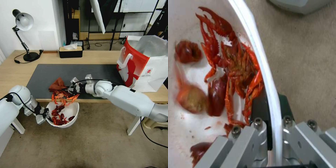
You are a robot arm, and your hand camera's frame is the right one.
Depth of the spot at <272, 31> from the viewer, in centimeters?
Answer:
Approximately 75.5 cm.
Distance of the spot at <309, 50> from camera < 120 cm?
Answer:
yes
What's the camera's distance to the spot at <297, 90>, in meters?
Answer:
Looks like 0.713 m.
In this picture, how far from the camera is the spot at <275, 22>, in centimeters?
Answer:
Its depth is about 74.3 cm.
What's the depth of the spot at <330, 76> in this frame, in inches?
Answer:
Approximately 24.8 in.
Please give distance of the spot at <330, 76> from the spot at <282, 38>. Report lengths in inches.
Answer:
They're about 13.0 in apart.
